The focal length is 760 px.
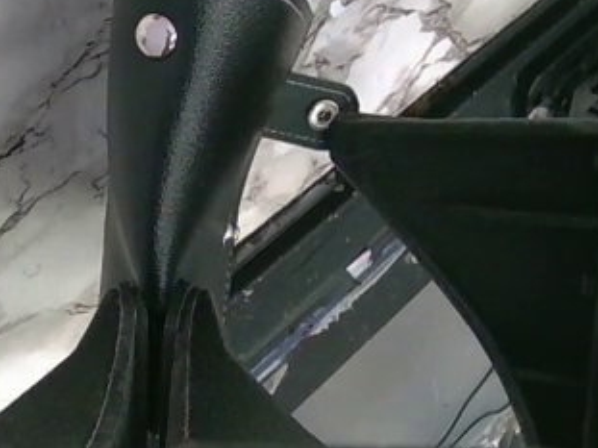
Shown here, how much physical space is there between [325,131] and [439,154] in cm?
3.4

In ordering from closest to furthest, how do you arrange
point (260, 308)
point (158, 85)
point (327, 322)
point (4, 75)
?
1. point (158, 85)
2. point (4, 75)
3. point (260, 308)
4. point (327, 322)

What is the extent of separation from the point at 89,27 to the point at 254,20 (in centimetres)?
8.6

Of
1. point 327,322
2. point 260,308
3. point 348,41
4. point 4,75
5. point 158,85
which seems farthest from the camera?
point 327,322

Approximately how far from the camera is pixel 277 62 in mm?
125

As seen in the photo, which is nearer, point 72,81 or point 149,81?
point 149,81

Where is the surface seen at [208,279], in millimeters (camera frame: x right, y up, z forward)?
(-17, -10, 139)

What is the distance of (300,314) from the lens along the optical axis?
363 millimetres

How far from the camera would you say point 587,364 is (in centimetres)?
18.4

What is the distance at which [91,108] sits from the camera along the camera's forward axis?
20.2cm

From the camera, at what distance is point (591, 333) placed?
183 mm

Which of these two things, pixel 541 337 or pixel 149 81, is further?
pixel 541 337

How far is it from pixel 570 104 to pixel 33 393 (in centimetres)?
41.9

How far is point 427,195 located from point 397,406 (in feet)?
1.193

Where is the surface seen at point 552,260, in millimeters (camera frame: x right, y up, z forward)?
(60, -9, 190)

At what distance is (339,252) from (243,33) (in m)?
0.249

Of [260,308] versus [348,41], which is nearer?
[348,41]

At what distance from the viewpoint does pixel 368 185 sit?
0.715 ft

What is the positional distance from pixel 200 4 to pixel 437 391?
520 millimetres

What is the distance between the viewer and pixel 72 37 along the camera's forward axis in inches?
7.27

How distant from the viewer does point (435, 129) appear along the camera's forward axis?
20.6 cm

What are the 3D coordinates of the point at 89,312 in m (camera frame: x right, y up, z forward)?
(-0.071, -0.030, 0.247)

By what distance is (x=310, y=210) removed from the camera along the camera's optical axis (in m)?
0.337
